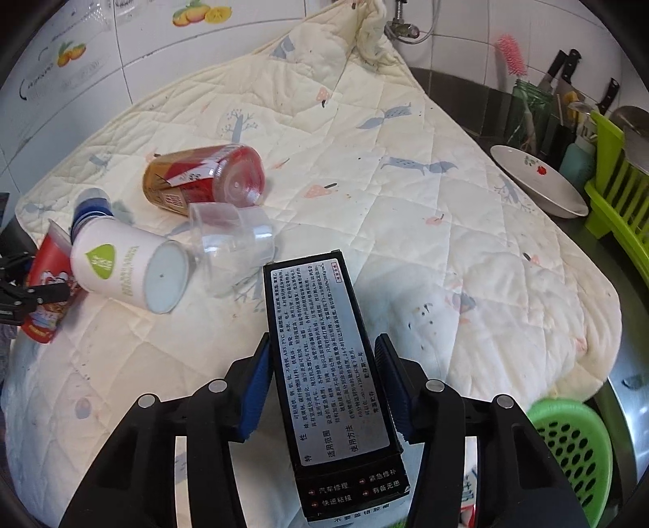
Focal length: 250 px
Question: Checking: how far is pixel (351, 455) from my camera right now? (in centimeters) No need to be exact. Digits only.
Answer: 7

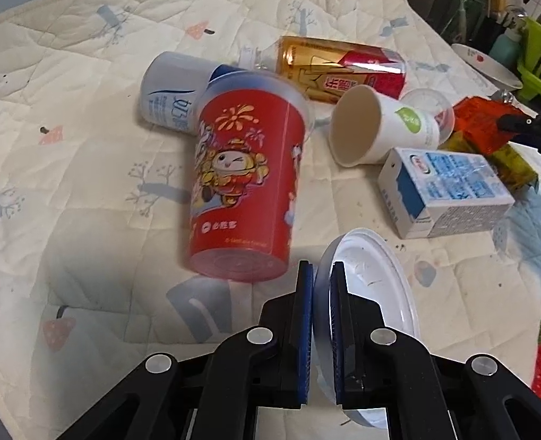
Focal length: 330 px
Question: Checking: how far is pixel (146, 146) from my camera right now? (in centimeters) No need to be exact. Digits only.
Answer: 26

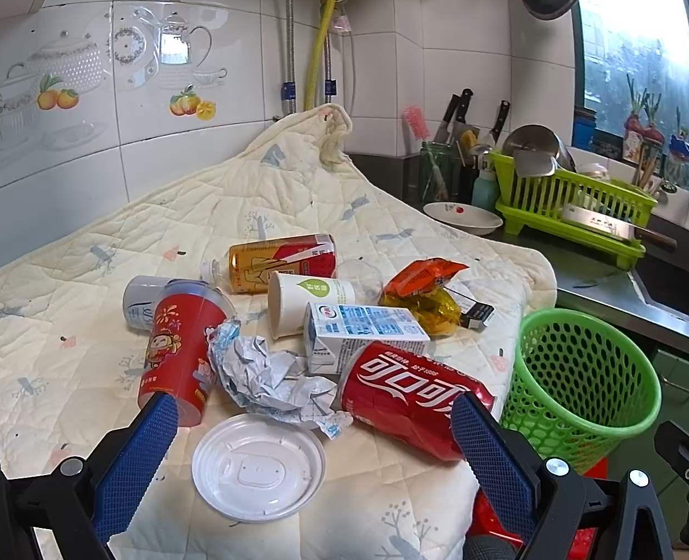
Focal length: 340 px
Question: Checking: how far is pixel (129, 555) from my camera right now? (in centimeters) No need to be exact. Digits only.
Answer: 14

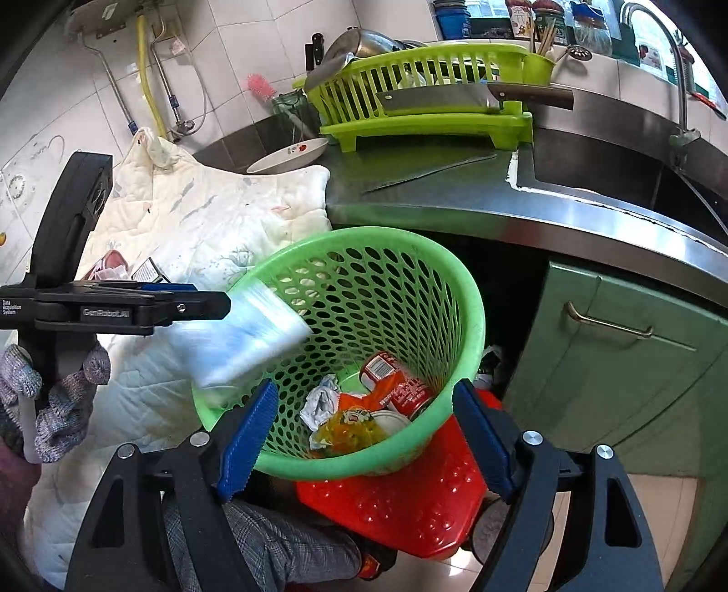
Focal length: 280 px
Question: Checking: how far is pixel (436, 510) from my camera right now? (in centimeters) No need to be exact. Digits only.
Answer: 29

